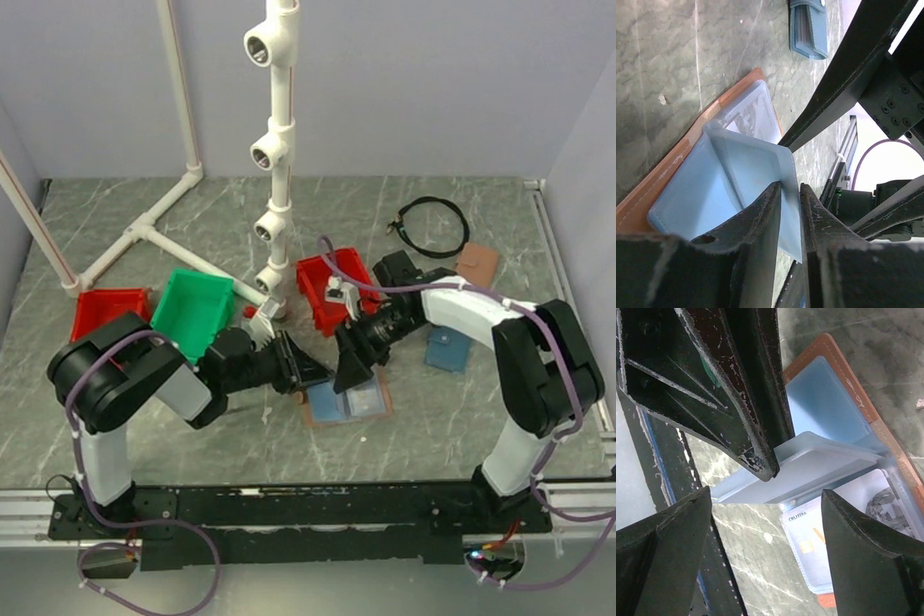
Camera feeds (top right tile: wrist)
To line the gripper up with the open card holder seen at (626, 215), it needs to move 7.2 centimeters to the left.
